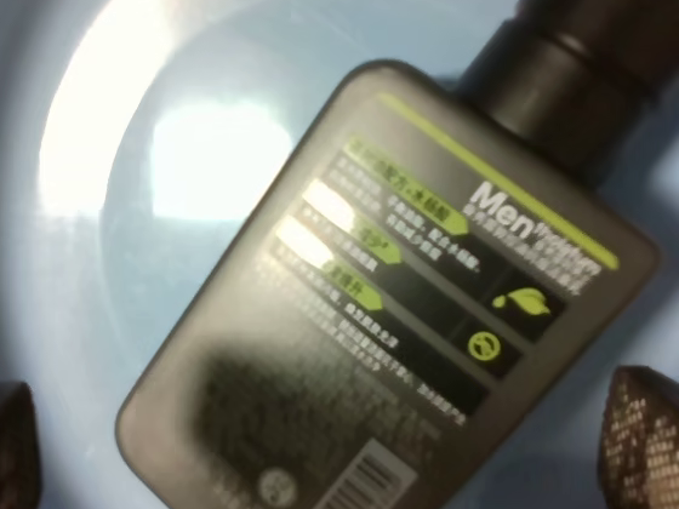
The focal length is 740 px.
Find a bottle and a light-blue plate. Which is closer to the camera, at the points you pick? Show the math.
Bottle: pixel (387, 313), depth ≈ 12.9 cm
Light-blue plate: pixel (49, 130), depth ≈ 18.8 cm
Depths: 12.9 < 18.8
Closer to the camera: bottle
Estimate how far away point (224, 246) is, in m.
0.180
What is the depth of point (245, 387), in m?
0.140
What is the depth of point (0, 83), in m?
0.183
